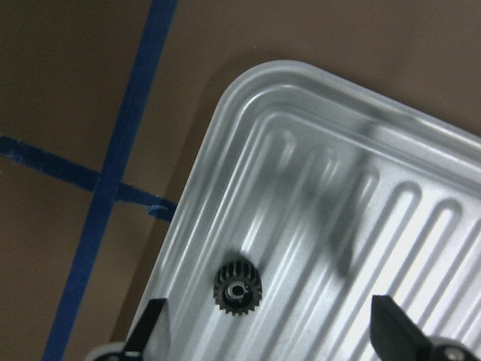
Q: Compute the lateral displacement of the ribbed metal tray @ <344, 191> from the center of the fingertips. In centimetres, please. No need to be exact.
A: right by 3 cm
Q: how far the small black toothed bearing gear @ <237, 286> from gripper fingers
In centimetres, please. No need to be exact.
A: about 2 cm
